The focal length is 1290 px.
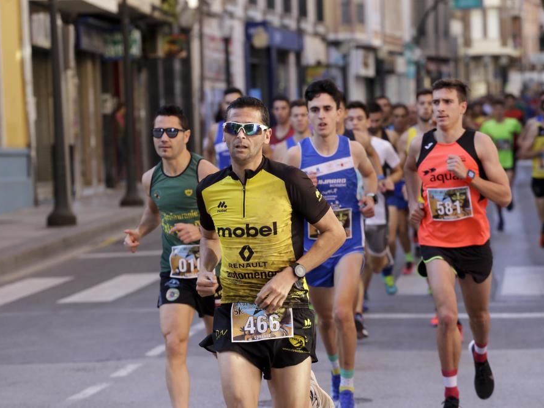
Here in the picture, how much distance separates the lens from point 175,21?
34995 millimetres

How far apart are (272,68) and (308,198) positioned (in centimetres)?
4125

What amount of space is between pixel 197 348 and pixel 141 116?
25.4 m

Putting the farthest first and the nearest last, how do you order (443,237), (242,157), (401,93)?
1. (401,93)
2. (443,237)
3. (242,157)

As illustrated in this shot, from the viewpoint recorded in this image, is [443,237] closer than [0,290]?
Yes

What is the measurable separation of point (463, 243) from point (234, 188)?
8.48 ft

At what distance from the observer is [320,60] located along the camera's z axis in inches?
2121

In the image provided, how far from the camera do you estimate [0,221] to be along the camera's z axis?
22146 millimetres

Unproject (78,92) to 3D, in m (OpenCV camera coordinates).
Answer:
(-4.61, -2.67, 30.76)

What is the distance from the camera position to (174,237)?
7.57 metres

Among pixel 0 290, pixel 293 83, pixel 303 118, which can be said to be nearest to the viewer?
pixel 303 118

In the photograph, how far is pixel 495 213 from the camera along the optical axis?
23.2 meters

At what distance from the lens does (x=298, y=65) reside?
50565mm

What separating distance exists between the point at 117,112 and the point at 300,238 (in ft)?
90.7

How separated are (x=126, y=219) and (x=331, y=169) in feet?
47.5

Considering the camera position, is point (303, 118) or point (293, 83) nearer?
point (303, 118)

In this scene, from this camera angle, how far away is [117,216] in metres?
22.6

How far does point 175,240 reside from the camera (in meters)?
7.55

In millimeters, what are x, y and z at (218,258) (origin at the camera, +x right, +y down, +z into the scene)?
(-249, 252, 5964)

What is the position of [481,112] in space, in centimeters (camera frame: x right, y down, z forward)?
(421, -183, 2590)

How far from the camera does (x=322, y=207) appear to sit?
224 inches

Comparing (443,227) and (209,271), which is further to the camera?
(443,227)

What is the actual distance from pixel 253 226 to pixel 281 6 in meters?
43.0
